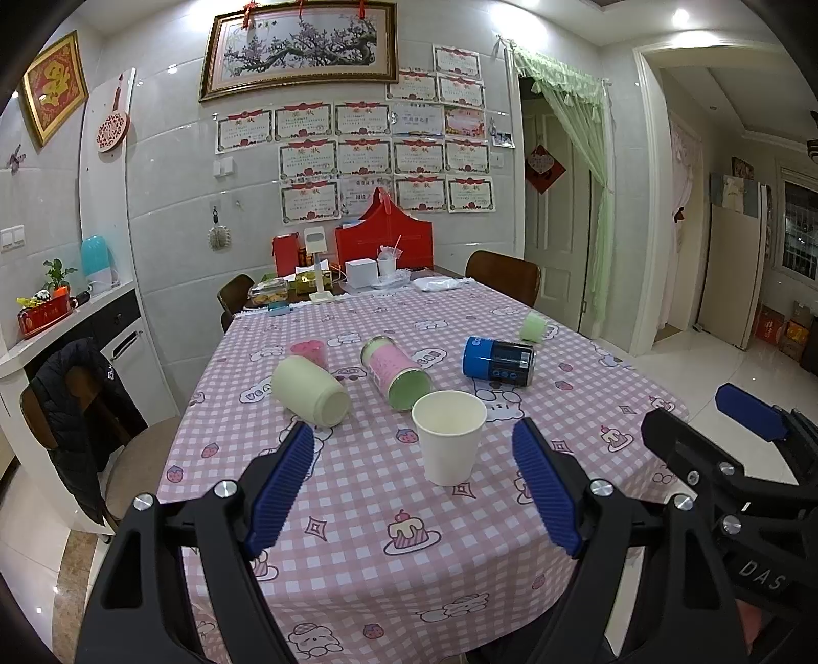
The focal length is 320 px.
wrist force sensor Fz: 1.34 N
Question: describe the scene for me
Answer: A dining room with a long table, several cups and a can on it, and chairs around the sides. The tiled back wall holds rows of certificates and a framed painting of a blossoming tree. A doorway on the right leads to another area with tall pale furniture and a window.

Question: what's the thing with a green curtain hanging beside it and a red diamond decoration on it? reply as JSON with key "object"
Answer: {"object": "door"}

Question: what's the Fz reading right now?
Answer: 1.34 N

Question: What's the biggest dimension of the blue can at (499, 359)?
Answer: I'd guess 0.111 meters.

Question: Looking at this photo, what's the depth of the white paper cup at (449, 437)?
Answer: Around 0.270 meters.

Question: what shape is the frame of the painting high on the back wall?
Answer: It's a wide rectangle.

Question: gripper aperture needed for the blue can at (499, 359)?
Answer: I'd put it at 0.065 meters.

